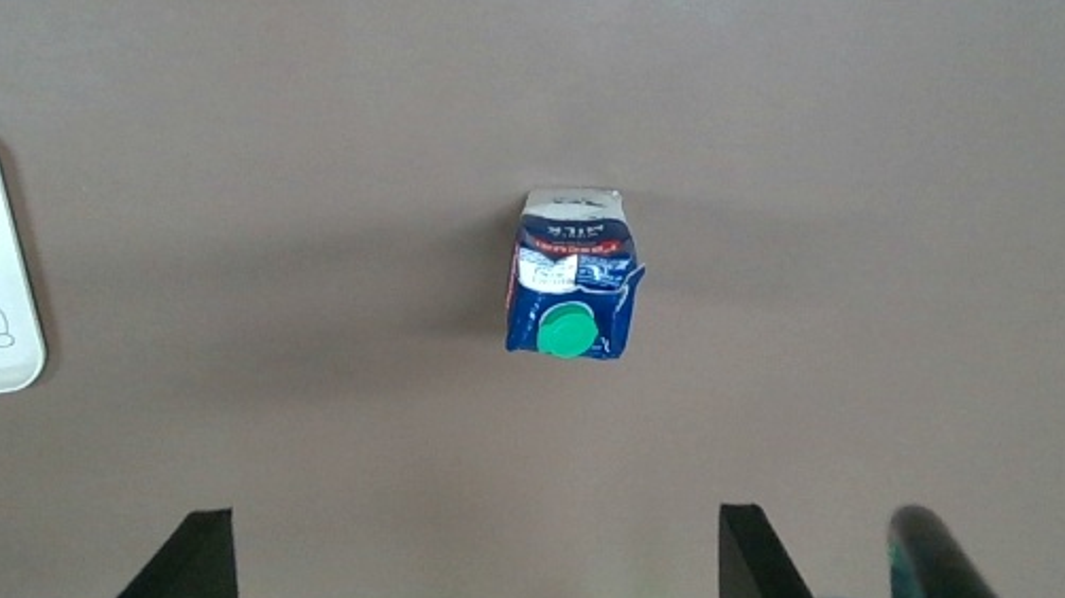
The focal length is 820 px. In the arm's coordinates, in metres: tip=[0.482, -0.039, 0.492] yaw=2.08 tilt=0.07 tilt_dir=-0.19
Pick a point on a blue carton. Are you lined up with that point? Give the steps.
Blue carton: pixel (575, 261)
Spot straight below the gripper: (537, 207)
Offset right in the image ≈ 0.025 m
Offset up in the image ≈ -0.014 m
Image right, in the arm's axes = (cos(yaw), sin(yaw)) = (cos(2.08), sin(2.08)) = (-0.487, 0.873)
Image up, in the arm's axes = (-sin(yaw), cos(yaw)) = (-0.873, -0.487)
Move = offset right × image right + offset up × image up = 0.025 × (-0.487, 0.873) + (-0.014) × (-0.873, -0.487) = (0.000, 0.029) m
Target = tip + move = (0.482, -0.039) + (0.000, 0.029) = (0.482, -0.010) m
Distance to move = √(0.000² + 0.029²) = 0.029 m
Lined up (within 0.02 m)? 0.029 ≥ 0.02, so no
